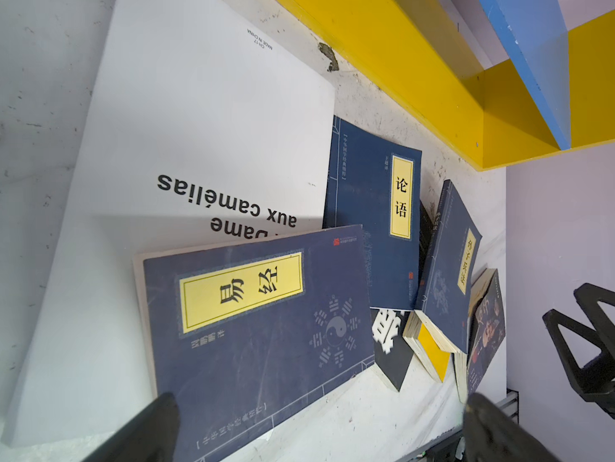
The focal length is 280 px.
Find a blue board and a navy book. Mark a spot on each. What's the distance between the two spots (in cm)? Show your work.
Blue board: pixel (529, 25), depth: about 31.6 cm
Navy book: pixel (374, 169), depth: about 32.6 cm
Difference in the image plane: about 22.6 cm
Depth difference = 32.6 - 31.6 = 1.0 cm
Straight-line distance = sqrt(difference in the image plane^2 + depth difference^2) = sqrt(22.6^2 + 1.0^2) = 22.6 cm
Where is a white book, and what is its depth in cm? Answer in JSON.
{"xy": [203, 158], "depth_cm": 19.4}
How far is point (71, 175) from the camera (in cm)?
16.8
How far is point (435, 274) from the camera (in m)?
0.347
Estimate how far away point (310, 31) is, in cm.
29.7
